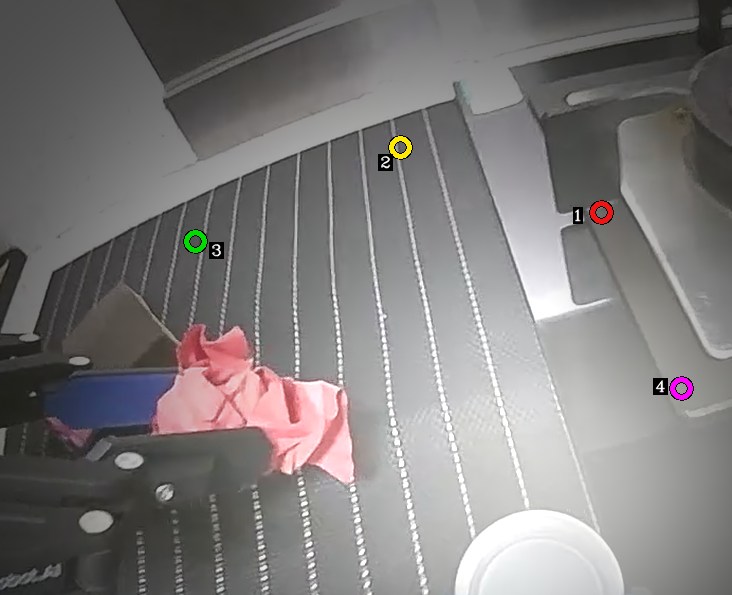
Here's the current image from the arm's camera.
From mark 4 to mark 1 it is 9.5 cm.
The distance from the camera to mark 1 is 26.6 cm.
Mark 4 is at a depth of 19.9 cm.
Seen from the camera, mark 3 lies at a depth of 38.4 cm.
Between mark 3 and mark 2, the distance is 13.1 cm.
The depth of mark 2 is 36.9 cm.
